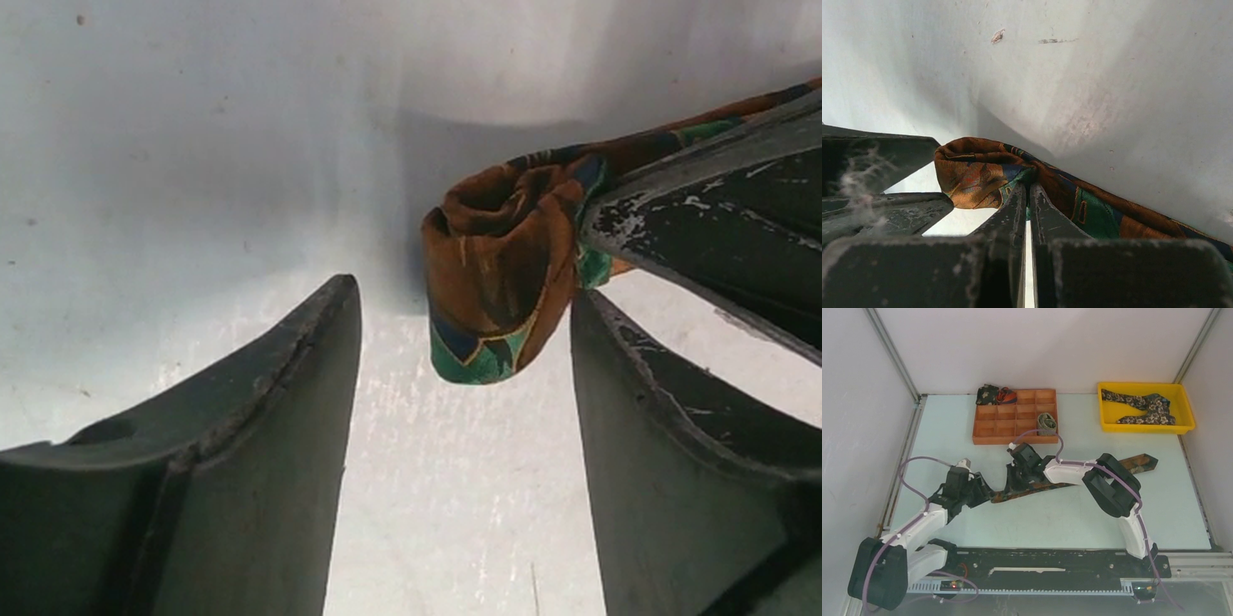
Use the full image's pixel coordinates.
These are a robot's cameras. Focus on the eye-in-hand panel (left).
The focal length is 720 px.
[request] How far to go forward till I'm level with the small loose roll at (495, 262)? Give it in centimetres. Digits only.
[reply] 0.7
